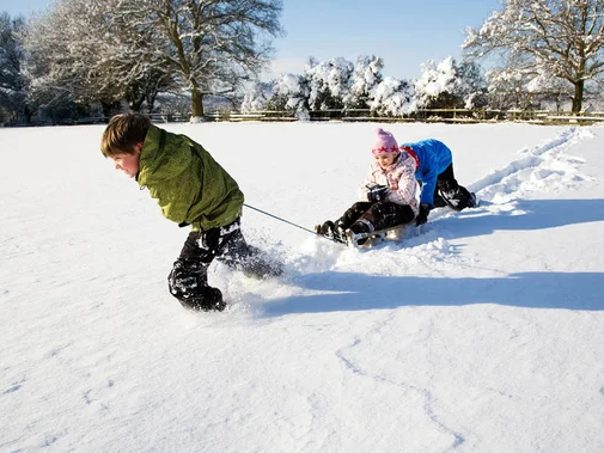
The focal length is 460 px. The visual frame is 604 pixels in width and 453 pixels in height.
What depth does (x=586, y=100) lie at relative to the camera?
23165 mm

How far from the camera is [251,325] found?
2.24 metres

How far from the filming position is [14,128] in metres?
21.7

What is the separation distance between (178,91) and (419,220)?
96.6 ft

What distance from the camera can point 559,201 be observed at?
4.59 meters

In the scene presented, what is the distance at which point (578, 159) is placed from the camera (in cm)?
741

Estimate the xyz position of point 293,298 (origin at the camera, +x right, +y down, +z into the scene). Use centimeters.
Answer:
(-5, 40, 255)

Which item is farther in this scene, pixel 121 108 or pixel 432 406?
pixel 121 108

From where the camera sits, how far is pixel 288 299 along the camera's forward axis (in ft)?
8.33

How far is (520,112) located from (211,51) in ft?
50.5

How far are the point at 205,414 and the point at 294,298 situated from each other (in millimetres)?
1035

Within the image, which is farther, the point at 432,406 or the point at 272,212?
the point at 272,212

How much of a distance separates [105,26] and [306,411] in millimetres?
26439

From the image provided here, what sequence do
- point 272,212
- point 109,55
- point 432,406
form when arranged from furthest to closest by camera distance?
1. point 109,55
2. point 272,212
3. point 432,406

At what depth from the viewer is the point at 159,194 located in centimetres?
236

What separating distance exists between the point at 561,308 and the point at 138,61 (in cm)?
2433

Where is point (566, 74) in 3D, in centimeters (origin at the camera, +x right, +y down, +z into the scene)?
(1140, -655, 1970)

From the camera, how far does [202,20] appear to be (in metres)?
23.1

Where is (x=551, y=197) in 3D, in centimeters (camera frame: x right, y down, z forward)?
(260, -30, 475)

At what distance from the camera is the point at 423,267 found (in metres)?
2.90

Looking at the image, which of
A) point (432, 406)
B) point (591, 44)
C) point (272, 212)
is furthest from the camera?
point (591, 44)

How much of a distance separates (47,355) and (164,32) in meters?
24.0

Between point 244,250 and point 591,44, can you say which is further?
point 591,44
